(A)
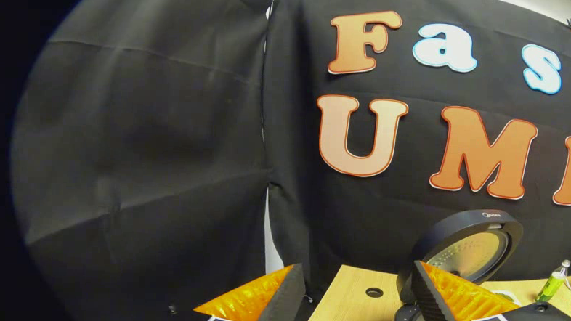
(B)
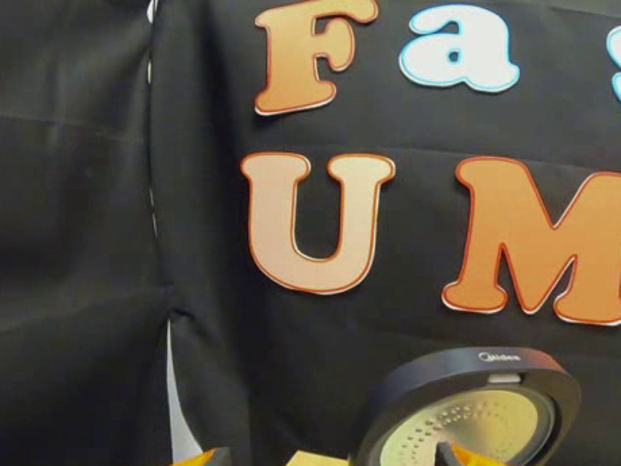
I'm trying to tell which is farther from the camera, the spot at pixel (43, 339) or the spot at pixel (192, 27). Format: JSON {"estimate": "spot at pixel (192, 27)"}
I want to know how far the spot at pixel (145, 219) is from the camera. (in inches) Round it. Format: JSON {"estimate_in": 39}
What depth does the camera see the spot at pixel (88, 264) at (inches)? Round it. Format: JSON {"estimate_in": 31}
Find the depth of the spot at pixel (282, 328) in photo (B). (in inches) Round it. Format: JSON {"estimate_in": 37}
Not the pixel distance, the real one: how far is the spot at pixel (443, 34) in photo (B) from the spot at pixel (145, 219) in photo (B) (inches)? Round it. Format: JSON {"estimate_in": 32}
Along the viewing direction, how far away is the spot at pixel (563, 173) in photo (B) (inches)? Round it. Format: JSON {"estimate_in": 27}
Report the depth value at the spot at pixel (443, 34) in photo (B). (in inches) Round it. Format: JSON {"estimate_in": 30}
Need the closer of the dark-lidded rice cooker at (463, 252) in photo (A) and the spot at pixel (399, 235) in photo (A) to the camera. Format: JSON {"estimate": "dark-lidded rice cooker at (463, 252) in photo (A)"}
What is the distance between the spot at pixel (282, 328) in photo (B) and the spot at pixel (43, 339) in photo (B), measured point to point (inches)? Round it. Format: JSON {"estimate_in": 20}
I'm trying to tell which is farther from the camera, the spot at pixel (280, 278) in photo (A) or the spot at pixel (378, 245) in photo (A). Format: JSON {"estimate": "spot at pixel (378, 245) in photo (A)"}
